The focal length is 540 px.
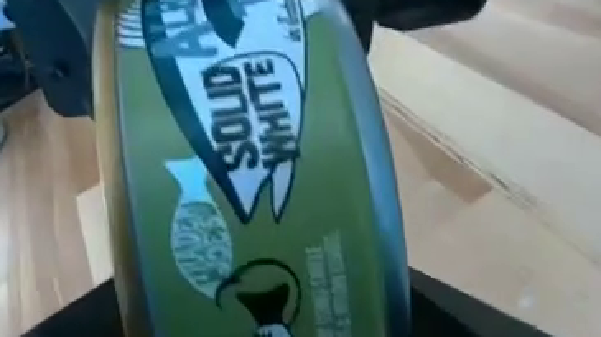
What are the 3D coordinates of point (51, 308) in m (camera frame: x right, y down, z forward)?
(-0.130, 0.073, 0.260)

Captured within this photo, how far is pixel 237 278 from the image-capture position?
7.2 centimetres

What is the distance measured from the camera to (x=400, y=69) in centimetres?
30.4

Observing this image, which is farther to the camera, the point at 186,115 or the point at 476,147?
the point at 476,147

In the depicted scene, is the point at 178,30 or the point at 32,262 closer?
the point at 178,30

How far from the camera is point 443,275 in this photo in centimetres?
20.5

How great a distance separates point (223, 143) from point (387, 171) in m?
0.024

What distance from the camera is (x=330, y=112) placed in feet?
0.250

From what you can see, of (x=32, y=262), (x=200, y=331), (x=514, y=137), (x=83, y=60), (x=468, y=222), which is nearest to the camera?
(x=200, y=331)

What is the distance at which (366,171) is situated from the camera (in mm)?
76

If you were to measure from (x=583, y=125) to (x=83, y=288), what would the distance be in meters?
0.242

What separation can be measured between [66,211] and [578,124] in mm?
275

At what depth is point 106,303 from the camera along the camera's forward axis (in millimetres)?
79

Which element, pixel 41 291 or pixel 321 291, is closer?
pixel 321 291

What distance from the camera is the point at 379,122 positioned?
0.079 meters

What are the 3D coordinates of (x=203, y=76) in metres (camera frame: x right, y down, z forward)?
(-0.014, -0.013, 0.075)

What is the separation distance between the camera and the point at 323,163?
0.075 metres

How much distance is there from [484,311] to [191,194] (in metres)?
0.049

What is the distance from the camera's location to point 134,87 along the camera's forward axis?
73mm

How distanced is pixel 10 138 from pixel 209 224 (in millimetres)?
418

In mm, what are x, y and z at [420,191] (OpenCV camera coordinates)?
(50, 10, 237)

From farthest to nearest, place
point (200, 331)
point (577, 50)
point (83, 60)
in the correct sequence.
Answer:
point (577, 50) > point (83, 60) > point (200, 331)

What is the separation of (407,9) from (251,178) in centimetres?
12.5
